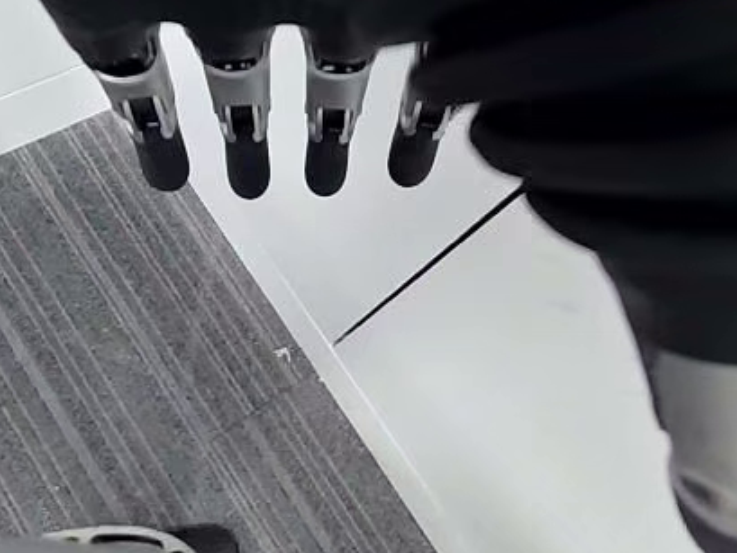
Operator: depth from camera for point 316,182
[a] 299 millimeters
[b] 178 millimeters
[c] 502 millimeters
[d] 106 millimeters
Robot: b
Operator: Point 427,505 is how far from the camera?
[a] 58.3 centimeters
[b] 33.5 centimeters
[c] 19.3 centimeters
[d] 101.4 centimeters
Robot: a
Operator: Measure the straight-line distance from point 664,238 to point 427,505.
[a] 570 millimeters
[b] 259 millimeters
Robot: a
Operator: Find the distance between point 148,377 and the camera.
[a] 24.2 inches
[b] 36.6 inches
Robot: a
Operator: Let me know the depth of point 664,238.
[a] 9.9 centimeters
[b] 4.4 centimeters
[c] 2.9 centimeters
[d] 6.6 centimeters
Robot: d
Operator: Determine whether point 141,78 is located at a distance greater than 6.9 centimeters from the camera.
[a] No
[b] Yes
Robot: b
